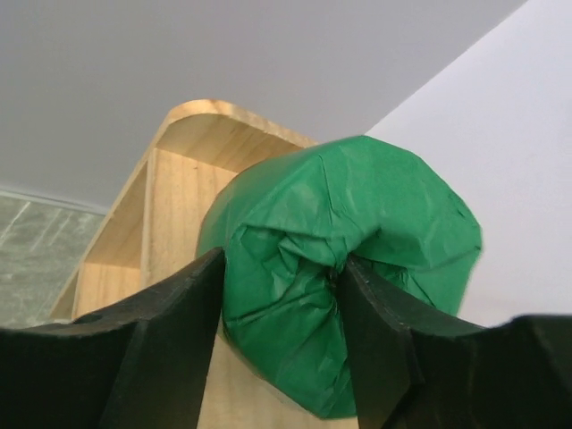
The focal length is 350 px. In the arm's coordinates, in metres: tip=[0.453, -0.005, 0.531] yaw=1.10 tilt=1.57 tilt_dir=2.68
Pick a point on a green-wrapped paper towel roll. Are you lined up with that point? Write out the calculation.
Green-wrapped paper towel roll: at (360, 196)
Spot straight below the gripper: (280, 256)
Offset right in the image ≈ 0.002 m
Offset up in the image ≈ 0.001 m
Image right, in the arm's axes = (cos(yaw), sin(yaw)) = (cos(1.10), sin(1.10)) = (0.454, 0.891)
Image up, in the arm's axes = (-sin(yaw), cos(yaw)) = (-0.891, 0.454)
Move = offset right × image right + offset up × image up = 0.002 × (0.454, 0.891) + 0.001 × (-0.891, 0.454) = (0.000, 0.002) m
New position = tip + move = (0.453, -0.005) + (0.000, 0.002) = (0.453, -0.003) m
Length of the move = √(0.000² + 0.002²) = 0.002 m
Lined up (within 0.02 m)? 0.002 < 0.02, so yes
